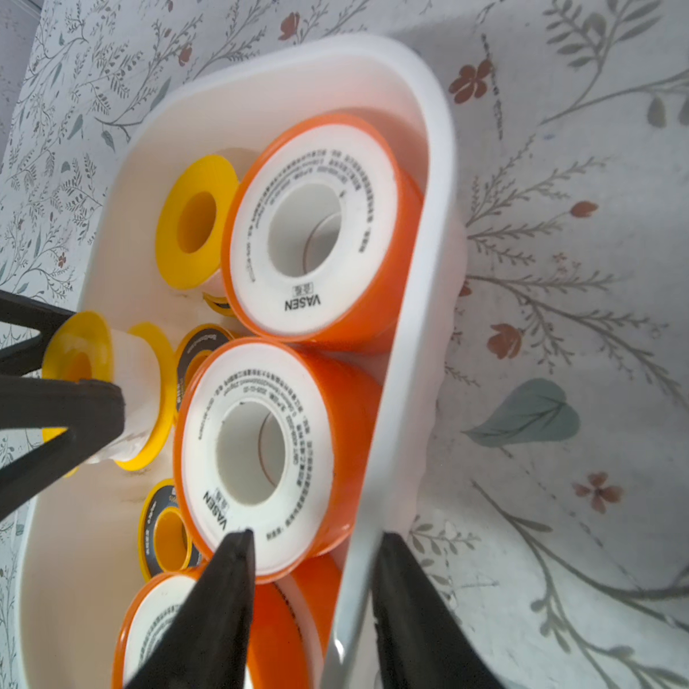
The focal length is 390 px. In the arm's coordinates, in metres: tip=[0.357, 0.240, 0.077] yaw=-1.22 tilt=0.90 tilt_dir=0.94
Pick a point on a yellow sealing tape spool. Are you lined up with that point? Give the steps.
Yellow sealing tape spool: pixel (202, 194)
Going straight down, the gripper lands at: (404, 518)
Error right in the image ≈ -0.071 m
Error up in the image ≈ 0.127 m
Image right, in the arm's axes = (cos(yaw), sin(yaw)) = (cos(-1.22), sin(-1.22)) = (0.344, -0.939)
Image up, in the arm's axes = (-sin(yaw), cos(yaw)) = (0.939, 0.344)
Move = error right * image right + error up * image up = -0.071 * (0.344, -0.939) + 0.127 * (0.939, 0.344) = (0.095, 0.110) m
New position = tip + move = (0.357, 0.240) + (0.095, 0.110) = (0.452, 0.350) m
Distance to move = sqrt(0.095^2 + 0.110^2) = 0.145 m
Lined up (within 0.02 m)? 0.145 >= 0.02, so no
